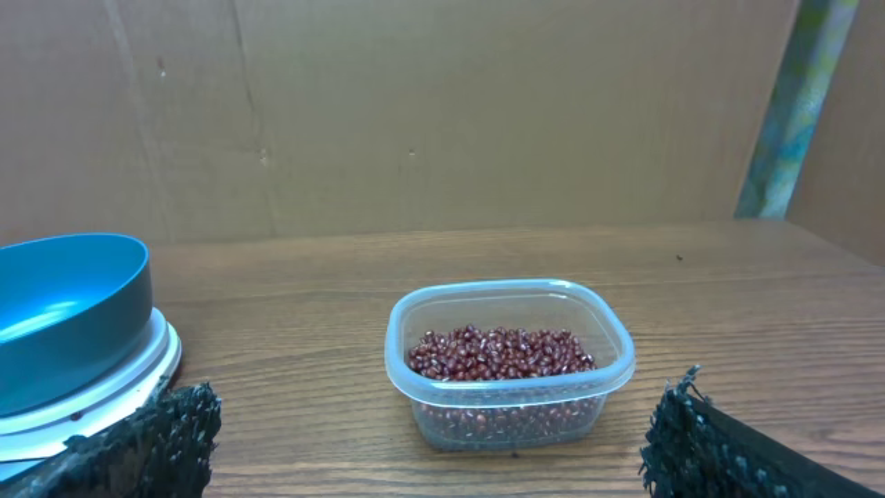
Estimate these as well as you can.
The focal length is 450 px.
Q: What is the distance that the fingertips are from the beans? Answer in a sentence.
A: From the fingertips, the distance to the beans comes to 23.2cm.
Q: Test item: indicate whether the tub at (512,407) is located left or right of the gripper. Answer in a sentence.
A: Relative to my fingers, the tub is on my right.
Q: How far must I push the gripper forward so the fingertips line up with the tub? Answer in a sentence.
A: Moving straight along its axis, the tool tip reaches the level of the tub after 12.2cm.
Q: Give me the fingertip distance to the scale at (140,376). Answer in a sentence.
A: The gap from the gripper tips to the scale is around 33.5cm.
